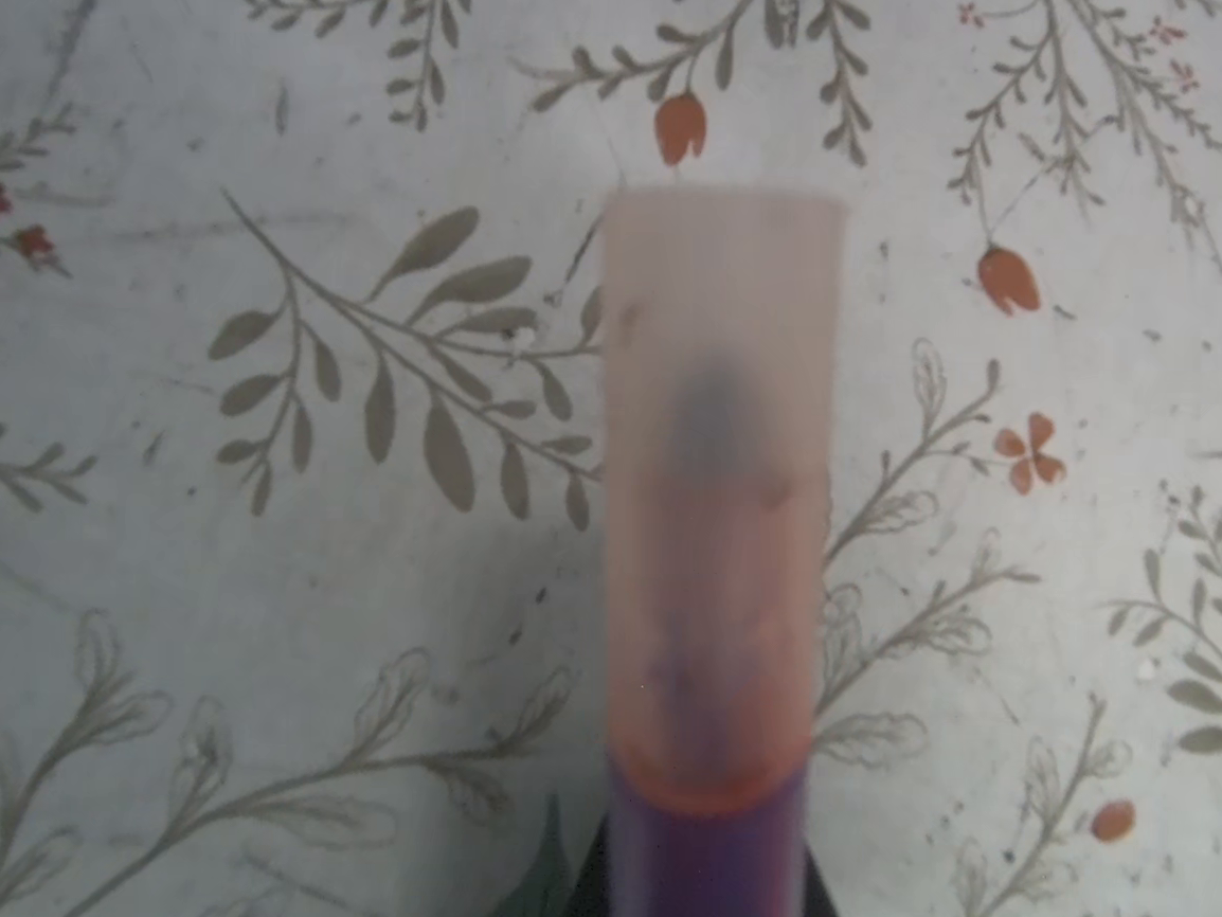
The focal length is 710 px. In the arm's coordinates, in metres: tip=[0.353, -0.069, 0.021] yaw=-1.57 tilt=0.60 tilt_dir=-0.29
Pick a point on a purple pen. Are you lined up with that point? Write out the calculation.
Purple pen: pixel (704, 894)
Where the gripper would land, going straight down: (686, 816)
Gap right in the image ≈ -0.003 m
Gap up in the image ≈ 0.002 m
Image right, in the arm's axes = (cos(yaw), sin(yaw)) = (cos(-1.57), sin(-1.57)) = (0.001, -1.000)
Image up, in the arm's axes = (-sin(yaw), cos(yaw)) = (1.000, 0.001)
Move = gap right × image right + gap up × image up = -0.003 × (0.001, -1.000) + 0.002 × (1.000, 0.001) = (0.002, 0.003) m
Goal = tip + move = (0.353, -0.069) + (0.002, 0.003) = (0.355, -0.066) m
Length of the move = √(0.002² + 0.003²) = 0.004 m
Lined up (within 0.02 m)? 0.004 < 0.02, so yes
